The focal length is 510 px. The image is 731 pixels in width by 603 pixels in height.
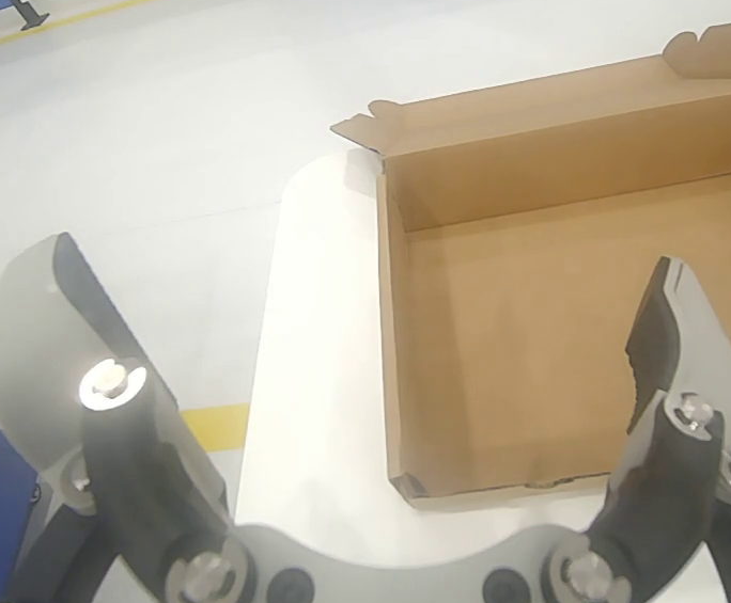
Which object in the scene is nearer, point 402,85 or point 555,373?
point 555,373

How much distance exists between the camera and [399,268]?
34.8 centimetres

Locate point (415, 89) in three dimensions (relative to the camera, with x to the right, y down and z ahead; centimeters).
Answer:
(16.9, -73.2, 168.9)

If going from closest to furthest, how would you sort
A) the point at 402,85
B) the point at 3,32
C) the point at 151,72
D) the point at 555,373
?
the point at 555,373 < the point at 402,85 < the point at 151,72 < the point at 3,32

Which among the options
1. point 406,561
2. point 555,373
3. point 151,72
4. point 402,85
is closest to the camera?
point 406,561

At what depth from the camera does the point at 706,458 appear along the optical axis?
0.234ft

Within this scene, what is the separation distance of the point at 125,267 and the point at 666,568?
168.9cm

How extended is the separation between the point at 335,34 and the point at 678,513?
2.272 metres

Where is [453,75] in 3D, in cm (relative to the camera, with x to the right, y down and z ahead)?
(30.1, -77.7, 166.7)

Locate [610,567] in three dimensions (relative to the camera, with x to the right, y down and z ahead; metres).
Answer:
(0.030, 0.033, 0.063)

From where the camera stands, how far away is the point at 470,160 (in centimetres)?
36.8

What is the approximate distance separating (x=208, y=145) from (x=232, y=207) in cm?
37.1

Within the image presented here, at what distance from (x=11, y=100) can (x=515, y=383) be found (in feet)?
9.631

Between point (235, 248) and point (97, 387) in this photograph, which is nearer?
point (97, 387)

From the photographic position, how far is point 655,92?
14.53 inches

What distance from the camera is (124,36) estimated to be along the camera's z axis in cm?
253.5

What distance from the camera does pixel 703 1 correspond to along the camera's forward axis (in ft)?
5.044

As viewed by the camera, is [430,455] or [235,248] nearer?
[430,455]

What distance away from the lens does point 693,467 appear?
0.071 meters

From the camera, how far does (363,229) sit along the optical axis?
0.434 m

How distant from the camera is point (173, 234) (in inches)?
62.94

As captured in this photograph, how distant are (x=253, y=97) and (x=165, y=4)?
1276 millimetres

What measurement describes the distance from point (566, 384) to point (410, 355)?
97 mm
